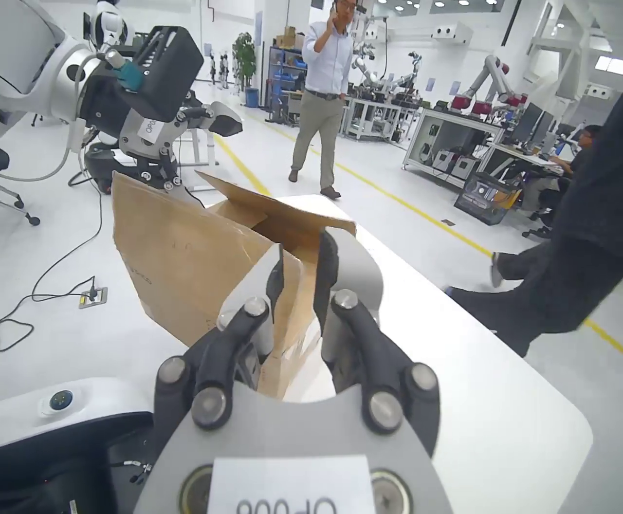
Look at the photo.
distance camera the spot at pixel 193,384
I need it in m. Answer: 0.069
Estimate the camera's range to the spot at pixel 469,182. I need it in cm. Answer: 252.9
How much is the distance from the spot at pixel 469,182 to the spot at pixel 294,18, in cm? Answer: 564.3
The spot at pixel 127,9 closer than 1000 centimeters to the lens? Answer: Yes
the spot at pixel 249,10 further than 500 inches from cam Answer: No
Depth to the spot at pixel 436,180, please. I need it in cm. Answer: 330.5
